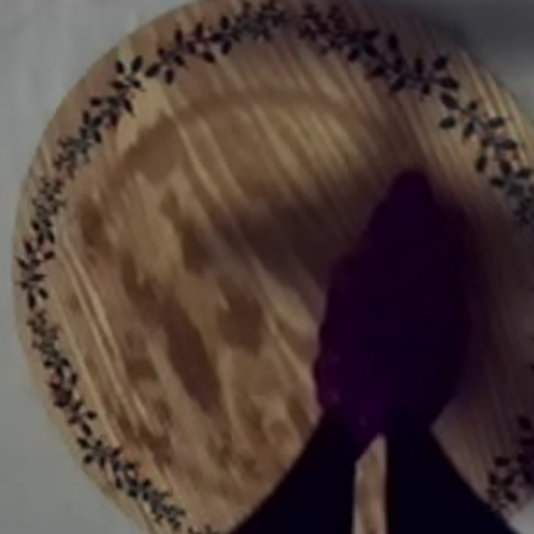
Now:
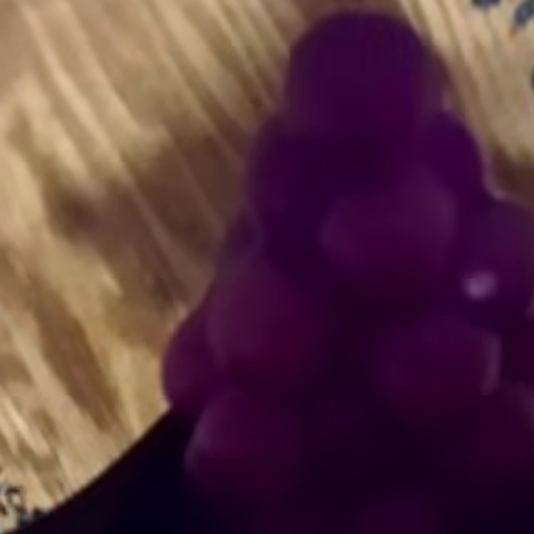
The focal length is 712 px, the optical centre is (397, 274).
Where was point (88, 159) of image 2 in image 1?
[215, 222]
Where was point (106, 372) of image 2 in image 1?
[214, 367]
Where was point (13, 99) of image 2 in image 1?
[167, 183]
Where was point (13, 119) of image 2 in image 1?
[166, 196]
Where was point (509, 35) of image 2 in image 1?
[461, 143]
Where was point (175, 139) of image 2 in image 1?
[272, 210]
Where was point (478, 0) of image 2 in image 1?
[443, 124]
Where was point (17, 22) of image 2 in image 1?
[174, 135]
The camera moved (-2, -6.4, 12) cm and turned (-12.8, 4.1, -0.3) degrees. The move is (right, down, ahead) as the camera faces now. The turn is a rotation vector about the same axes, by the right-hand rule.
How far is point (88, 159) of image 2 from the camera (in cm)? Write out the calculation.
In image 1: (215, 222)
Lens distortion: too large to triangulate
Depth by eye ≈ 19.4 cm
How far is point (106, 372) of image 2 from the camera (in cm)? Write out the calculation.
In image 1: (214, 367)
Lens distortion: too large to triangulate
Depth by eye ≈ 22.6 cm
